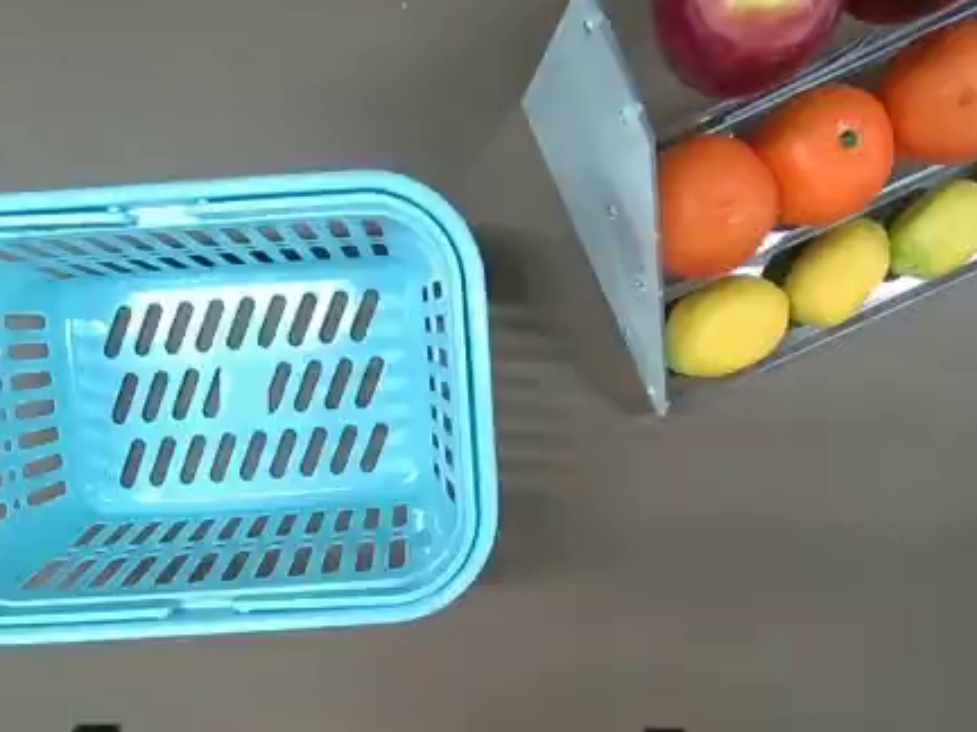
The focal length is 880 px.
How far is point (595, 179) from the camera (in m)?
0.50
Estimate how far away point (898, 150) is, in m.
0.49
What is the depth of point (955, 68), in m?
0.45
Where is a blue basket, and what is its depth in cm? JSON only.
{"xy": [170, 410], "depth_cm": 62.6}
